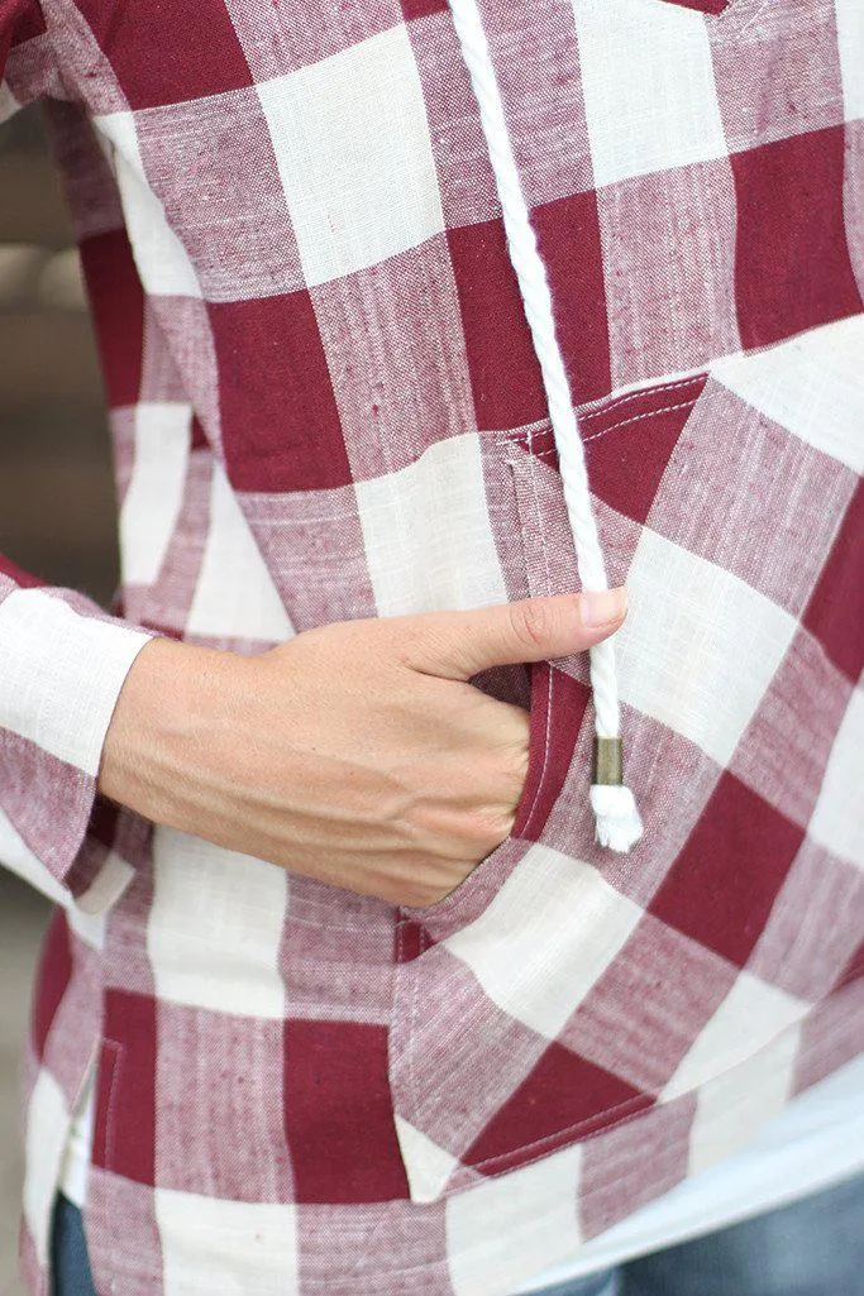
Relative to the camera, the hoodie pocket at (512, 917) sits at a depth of 510 mm.
